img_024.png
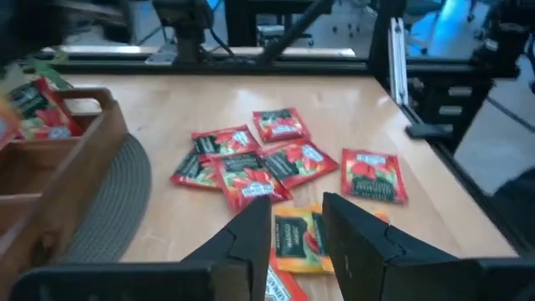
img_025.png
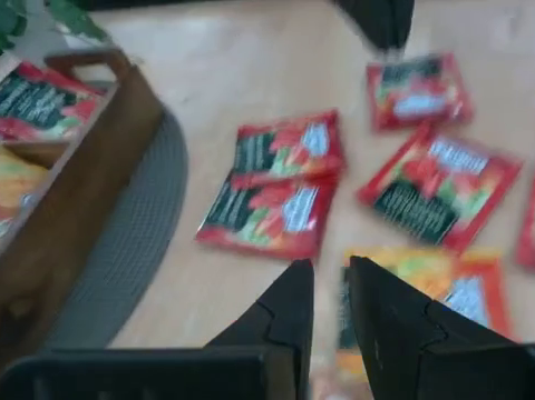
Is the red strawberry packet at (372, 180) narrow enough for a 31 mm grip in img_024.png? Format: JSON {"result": false}
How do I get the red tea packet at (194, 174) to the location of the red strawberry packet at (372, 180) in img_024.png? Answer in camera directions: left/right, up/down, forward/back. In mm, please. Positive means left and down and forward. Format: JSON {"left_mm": -190, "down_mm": 6, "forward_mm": -4}
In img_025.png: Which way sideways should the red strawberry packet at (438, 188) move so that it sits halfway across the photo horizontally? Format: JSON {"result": "left"}
